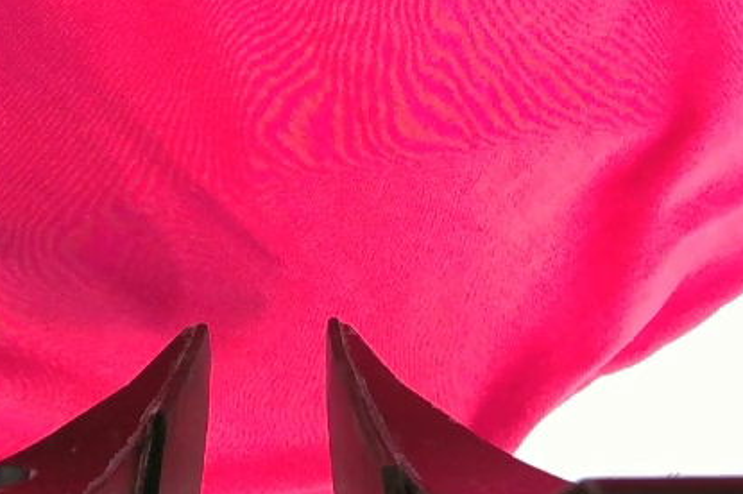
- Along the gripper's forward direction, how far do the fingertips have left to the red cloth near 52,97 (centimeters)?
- 2.1 cm
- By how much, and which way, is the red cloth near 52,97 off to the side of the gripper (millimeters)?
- left 37 mm
